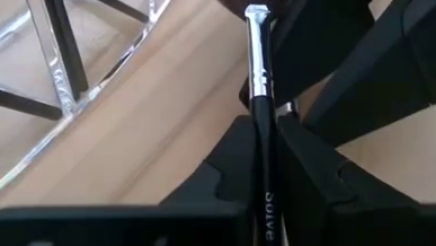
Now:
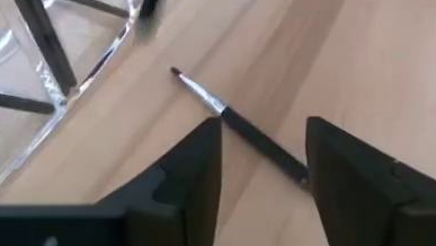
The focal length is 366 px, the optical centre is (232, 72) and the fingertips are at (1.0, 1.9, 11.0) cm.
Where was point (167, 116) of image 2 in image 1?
[183, 136]
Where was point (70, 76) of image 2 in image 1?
[82, 79]
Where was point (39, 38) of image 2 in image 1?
[56, 32]
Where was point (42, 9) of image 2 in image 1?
[60, 1]
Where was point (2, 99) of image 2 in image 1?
[4, 98]
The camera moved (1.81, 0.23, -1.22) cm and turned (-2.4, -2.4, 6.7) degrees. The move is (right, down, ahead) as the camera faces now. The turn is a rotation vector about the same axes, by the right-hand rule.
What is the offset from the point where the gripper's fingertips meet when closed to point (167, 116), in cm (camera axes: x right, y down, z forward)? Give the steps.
Same point in image 1: (183, 136)
Lens distortion: small
Corrected for the turn = (183, 136) rotated by (2.4, 2.4, -6.7) degrees = (206, 124)
Disparity in x = 206 - 167 = 39 px
Pixels from centre = 206 - 232 = -26 px
Depth = (focal length · move right - pixels from centre · move ahead) / disparity = (366 · 1.81 - (-26) · (-1.22)) / 39 = (662.46 - 31.72) / 39 = 630.74 / 39 = 16.2 cm
Right of the camera = (x - centre x) · depth / focal length = (167 - 232) · 16.2 / 366 = -2.9 cm
Down from the camera = (y - centre y) · depth / focal length = (116 - 72) · 16.2 / 366 = 1.9 cm
From the fingertips = (right, down, depth) - fingertips = (-2.9, 1.9, 16.2) - (1.0, 1.9, 11.0) = (-3.9, 0.0, 5.2) cm
Between the fingers? no
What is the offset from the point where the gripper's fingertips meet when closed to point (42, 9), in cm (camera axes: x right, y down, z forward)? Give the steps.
Same point in image 1: (60, 1)
Lens distortion: small
Corrected for the turn = (60, 1) rotated by (2.4, 2.4, -6.7) degrees = (69, 6)
Disparity in x = 69 - 42 = 27 px
Pixels from centre = 69 - 232 = -163 px
Depth = (focal length · move right - pixels from centre · move ahead) / disparity = (366 · 1.81 - (-163) · (-1.22)) / 27 = (662.46 - 198.86) / 27 = 463.6 / 27 = 17.2 cm
Right of the camera = (x - centre x) · depth / focal length = (42 - 232) · 17.2 / 366 = -8.9 cm
Down from the camera = (y - centre y) · depth / focal length = (9 - 72) · 17.2 / 366 = -3.0 cm
From the fingertips = (right, down, depth) - fingertips = (-8.9, -3.0, 17.2) - (1.0, 1.9, 11.0) = (-9.9, -4.9, 6.2) cm
Between the fingers? no
